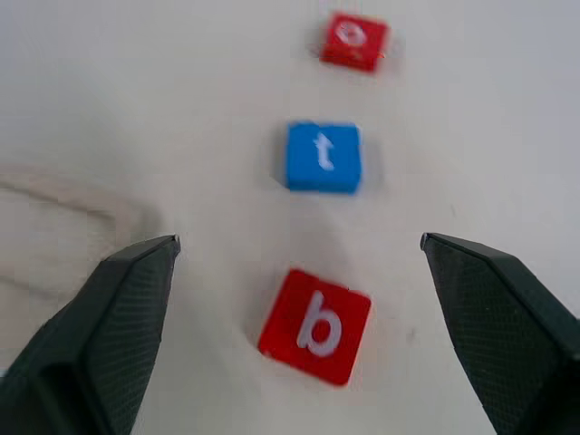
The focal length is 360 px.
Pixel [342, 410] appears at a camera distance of 11.0 centimeters.
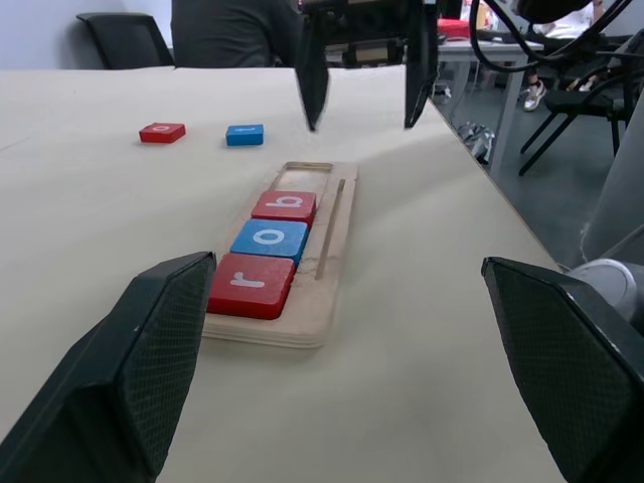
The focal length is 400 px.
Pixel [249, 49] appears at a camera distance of 90.7 centimeters.
